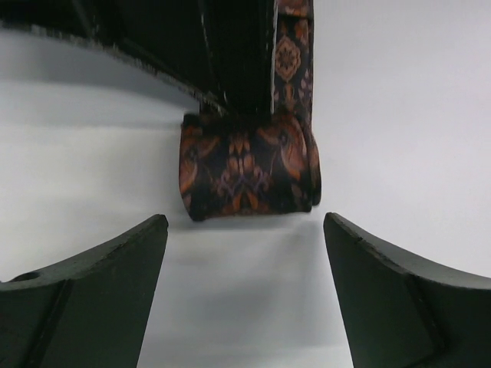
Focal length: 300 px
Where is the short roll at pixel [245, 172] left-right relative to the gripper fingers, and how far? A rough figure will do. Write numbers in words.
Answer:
one millimetre to the right
